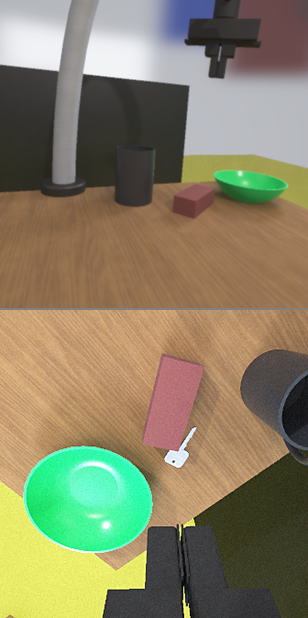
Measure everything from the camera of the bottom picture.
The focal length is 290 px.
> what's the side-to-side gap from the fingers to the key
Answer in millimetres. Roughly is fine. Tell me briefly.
Roughly 22 mm right for the key.
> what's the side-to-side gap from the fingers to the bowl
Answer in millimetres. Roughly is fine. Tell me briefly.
Roughly 104 mm left for the bowl.
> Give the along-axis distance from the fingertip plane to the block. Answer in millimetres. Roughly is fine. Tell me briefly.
Looks like 210 mm.
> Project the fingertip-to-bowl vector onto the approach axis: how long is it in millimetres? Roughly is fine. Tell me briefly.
235 mm along the approach axis.
